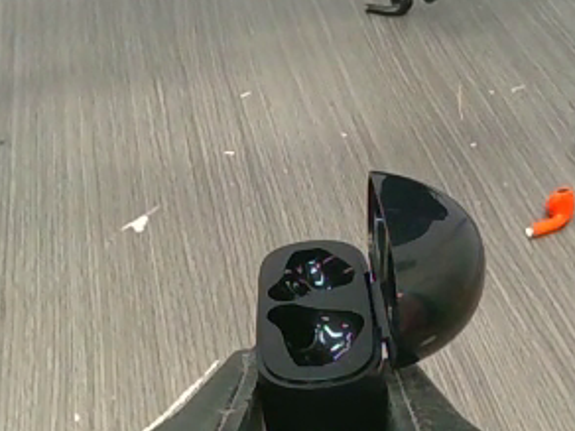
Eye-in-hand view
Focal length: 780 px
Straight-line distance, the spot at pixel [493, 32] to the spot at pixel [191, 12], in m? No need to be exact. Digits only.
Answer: 0.20
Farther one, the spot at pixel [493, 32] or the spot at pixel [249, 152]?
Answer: spot at pixel [493, 32]
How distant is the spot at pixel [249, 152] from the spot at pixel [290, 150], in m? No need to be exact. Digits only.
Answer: 0.02
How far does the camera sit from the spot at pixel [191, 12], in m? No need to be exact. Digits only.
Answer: 0.54
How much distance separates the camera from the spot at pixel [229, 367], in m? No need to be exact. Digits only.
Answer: 0.14
